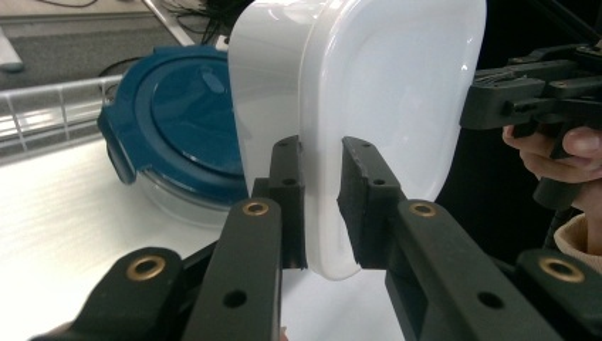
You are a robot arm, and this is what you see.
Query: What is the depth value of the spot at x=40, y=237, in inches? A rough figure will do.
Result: In camera coordinates, the spot at x=40, y=237 has a depth of 7 in.
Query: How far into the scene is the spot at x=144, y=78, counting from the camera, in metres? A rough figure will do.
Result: The spot at x=144, y=78 is at a depth of 0.21 m.
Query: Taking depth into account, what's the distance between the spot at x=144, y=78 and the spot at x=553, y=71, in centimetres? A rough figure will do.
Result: The direct distance between the spot at x=144, y=78 and the spot at x=553, y=71 works out to 26 cm.
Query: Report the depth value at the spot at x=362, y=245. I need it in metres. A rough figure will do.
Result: The z-distance from the camera to the spot at x=362, y=245 is 0.09 m.
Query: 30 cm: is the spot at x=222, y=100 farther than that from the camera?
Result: no
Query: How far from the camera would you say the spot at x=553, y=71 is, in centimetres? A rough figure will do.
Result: The spot at x=553, y=71 has a depth from the camera of 19 cm.
